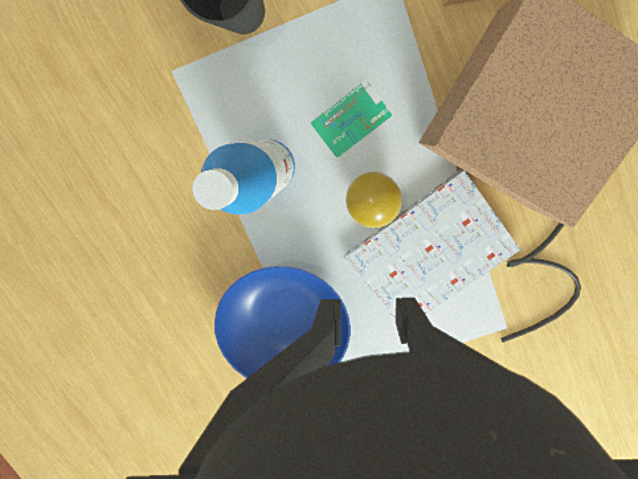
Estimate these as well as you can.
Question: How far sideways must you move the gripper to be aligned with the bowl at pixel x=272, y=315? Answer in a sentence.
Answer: The arm's lateral step to align the jaws with the bowl is 11 cm left.

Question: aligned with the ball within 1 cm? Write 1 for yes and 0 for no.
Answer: 0

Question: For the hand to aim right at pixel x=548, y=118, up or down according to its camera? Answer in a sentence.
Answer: Aiming the end effector at pixel x=548, y=118 requires, in the camera image, a move up.

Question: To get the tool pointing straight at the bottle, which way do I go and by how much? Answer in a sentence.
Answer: Lining up the fingers on the bottle means moving them 9 cm left and 3 cm up.

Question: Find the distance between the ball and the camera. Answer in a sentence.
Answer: The image puts the ball at a depth of 38 cm.

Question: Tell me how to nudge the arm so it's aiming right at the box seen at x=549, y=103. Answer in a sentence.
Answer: You point straight at the box seen at x=549, y=103 after moving 19 cm right and 10 cm up.

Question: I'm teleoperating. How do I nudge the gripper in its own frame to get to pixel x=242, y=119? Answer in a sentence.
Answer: The fingertips will meet pixel x=242, y=119 after a gripper-frame move of 13 cm left, 8 cm up and 31 cm forward.

